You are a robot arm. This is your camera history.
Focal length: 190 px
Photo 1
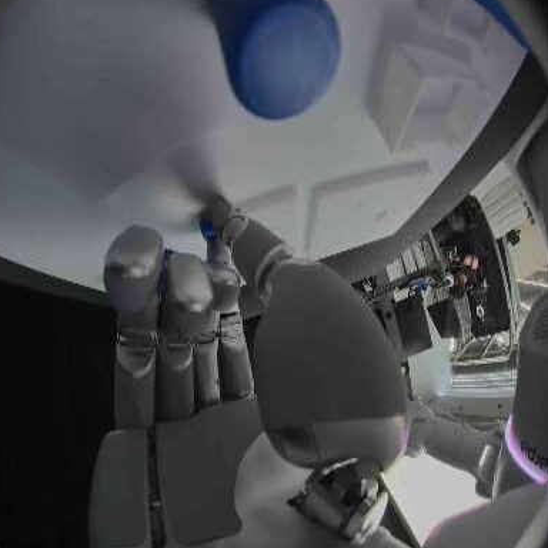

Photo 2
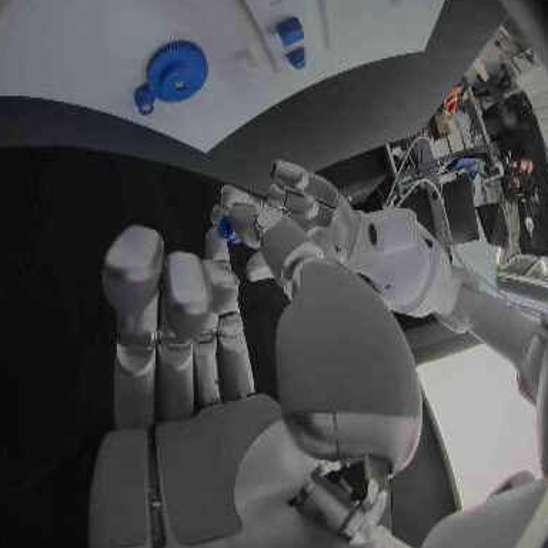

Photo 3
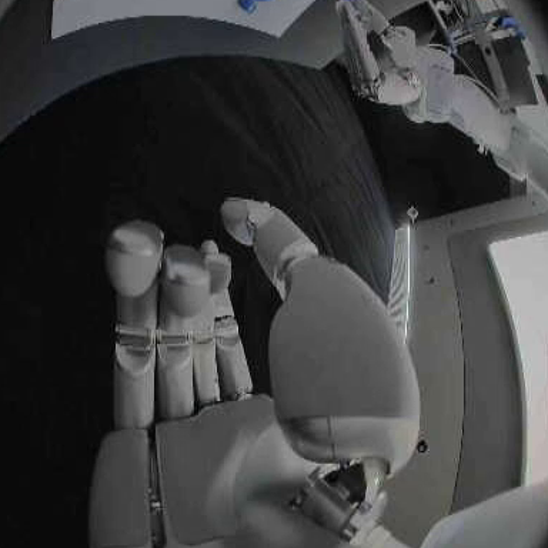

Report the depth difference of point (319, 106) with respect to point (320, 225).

Roughly 0.244 m.

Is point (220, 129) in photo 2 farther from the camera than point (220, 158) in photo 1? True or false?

True.

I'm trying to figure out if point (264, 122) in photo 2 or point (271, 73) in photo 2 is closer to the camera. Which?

Point (271, 73) in photo 2.

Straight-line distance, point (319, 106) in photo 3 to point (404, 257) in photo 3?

Roughly 1.873 m.

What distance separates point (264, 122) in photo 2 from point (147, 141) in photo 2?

Roughly 0.191 m.

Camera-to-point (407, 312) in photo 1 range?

Roughly 1.067 m.

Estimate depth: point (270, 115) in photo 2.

Roughly 0.285 m.

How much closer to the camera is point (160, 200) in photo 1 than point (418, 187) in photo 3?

2.206 m.

